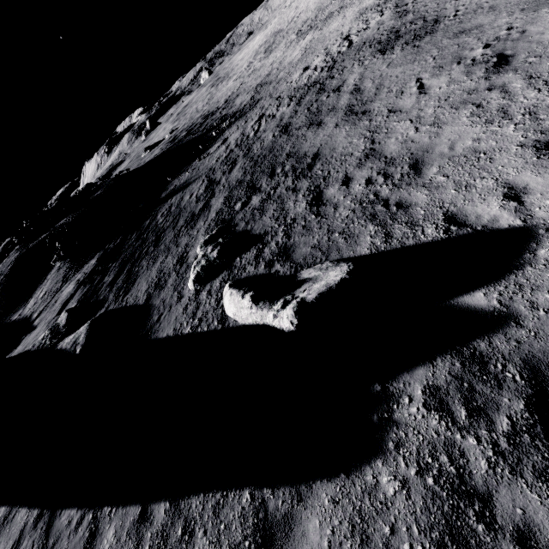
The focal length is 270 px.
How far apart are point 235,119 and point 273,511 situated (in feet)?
79.1

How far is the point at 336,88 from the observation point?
13391 mm

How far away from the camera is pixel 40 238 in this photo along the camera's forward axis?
2331 cm

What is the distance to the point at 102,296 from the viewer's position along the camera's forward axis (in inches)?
511

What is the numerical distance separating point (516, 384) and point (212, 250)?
330 inches

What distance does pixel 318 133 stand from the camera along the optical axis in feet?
37.3

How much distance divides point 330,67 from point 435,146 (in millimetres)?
12947

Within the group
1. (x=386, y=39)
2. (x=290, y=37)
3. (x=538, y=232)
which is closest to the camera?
(x=538, y=232)

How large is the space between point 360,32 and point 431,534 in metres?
23.0

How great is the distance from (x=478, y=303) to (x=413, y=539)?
3.27m

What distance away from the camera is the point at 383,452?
380 cm

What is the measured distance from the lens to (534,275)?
4.11 meters

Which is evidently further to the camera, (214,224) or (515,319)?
(214,224)

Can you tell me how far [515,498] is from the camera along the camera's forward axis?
295 cm

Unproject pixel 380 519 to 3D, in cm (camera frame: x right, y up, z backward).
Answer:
(132, -304, -341)

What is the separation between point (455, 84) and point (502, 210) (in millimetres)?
5459

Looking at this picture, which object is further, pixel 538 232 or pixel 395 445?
pixel 538 232

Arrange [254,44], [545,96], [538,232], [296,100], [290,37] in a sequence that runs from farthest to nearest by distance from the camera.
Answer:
[254,44], [290,37], [296,100], [545,96], [538,232]

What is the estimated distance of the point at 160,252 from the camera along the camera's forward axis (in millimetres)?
12797

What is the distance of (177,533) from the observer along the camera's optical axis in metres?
4.60

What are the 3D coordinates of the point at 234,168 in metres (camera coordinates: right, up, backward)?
(-2.10, 5.59, -14.48)

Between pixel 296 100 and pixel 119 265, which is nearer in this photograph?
pixel 119 265

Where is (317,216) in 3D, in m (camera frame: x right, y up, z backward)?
(1.26, 1.68, -7.96)
